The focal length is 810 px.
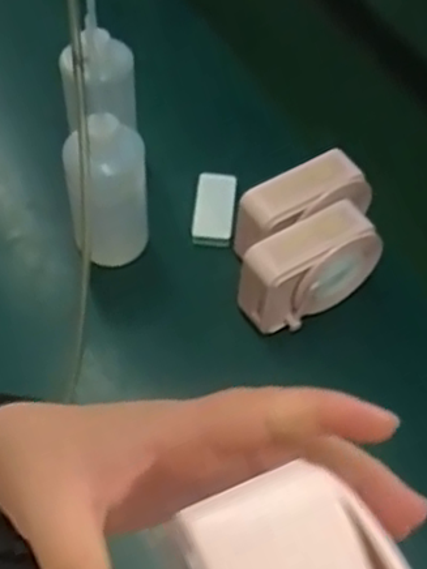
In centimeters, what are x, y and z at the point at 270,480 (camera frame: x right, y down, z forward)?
(1.7, 5.8, 24.1)

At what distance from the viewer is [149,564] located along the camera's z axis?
2.136 feet

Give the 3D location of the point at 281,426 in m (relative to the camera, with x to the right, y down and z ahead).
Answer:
(0.024, 0.050, 0.290)

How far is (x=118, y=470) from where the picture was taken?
11.90 inches

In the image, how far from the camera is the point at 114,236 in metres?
0.786

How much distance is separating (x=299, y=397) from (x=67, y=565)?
0.324 feet

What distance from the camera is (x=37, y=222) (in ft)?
2.851

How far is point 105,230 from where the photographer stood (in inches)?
30.30

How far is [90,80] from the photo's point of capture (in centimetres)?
77.9

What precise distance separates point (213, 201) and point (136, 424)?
572 millimetres

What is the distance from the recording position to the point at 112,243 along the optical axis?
790mm

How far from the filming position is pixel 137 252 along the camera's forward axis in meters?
0.830

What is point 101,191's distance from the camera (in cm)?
74.3

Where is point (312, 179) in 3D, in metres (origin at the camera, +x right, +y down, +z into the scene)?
(0.095, -0.101, 0.784)
